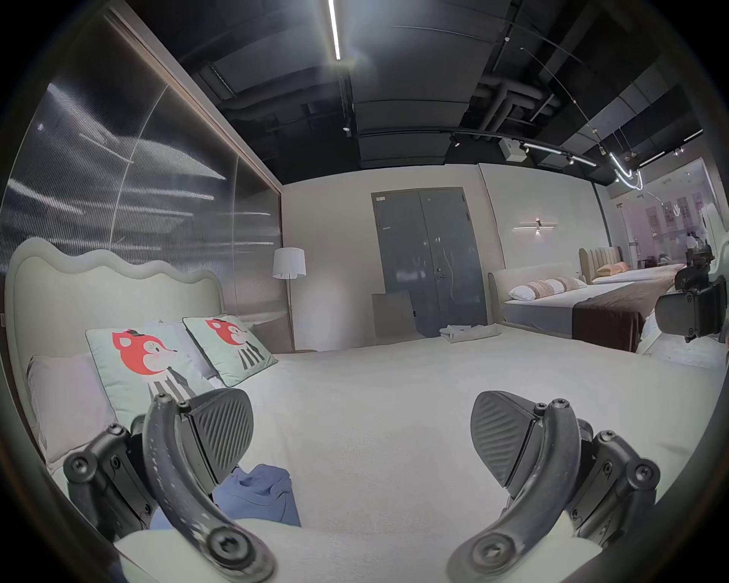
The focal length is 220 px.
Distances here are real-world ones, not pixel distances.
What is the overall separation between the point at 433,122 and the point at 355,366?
2757 millimetres

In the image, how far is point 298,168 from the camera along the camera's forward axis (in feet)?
9.935

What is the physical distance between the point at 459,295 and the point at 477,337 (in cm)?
199.0

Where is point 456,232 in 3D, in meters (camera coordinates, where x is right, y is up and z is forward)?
(1.334, 0.865, 2.914)

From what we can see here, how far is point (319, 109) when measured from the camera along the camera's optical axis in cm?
258.2

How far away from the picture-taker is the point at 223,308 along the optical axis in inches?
56.10

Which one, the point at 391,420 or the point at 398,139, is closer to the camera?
the point at 391,420

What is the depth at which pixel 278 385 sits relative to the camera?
0.773 metres

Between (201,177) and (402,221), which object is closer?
(201,177)

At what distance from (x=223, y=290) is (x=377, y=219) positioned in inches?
86.43

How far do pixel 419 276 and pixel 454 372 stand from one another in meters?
2.310

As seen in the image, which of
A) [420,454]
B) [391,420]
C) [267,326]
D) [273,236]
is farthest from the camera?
[273,236]

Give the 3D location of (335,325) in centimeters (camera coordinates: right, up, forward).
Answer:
(-40.2, -45.7, 285.8)

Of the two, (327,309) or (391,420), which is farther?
(327,309)

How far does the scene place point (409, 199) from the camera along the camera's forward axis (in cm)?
295.1

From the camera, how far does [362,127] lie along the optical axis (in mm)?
2082

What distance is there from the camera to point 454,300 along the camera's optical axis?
2.884 meters

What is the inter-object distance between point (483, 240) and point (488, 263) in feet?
1.155

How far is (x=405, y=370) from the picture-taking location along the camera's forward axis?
803 mm

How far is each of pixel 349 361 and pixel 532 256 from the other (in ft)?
11.238

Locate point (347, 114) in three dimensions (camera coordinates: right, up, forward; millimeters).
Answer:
(-177, 1834, 1754)

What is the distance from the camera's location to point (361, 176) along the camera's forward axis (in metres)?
2.981

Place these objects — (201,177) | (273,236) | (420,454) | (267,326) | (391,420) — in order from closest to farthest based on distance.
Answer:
1. (420,454)
2. (391,420)
3. (201,177)
4. (267,326)
5. (273,236)
